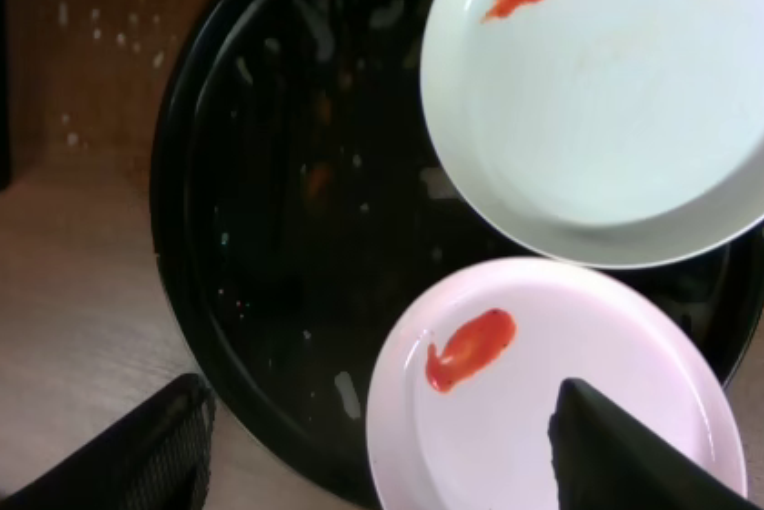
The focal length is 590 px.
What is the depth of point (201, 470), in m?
0.091
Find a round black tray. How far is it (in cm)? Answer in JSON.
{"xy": [313, 228], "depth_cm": 37.4}
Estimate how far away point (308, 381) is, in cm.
38.0
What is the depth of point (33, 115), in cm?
48.5
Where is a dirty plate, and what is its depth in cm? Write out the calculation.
Location: (526, 321)
Opposite edges: (369, 406), (708, 367)
Apparent size = sqrt((708 - 369)^2 + (406 - 367)^2) = 341 px
Physical size ≈ 17.5 cm
Distance = focal length * physical size / apparent size = 590 * 17.5 / 341 = 30.3 cm
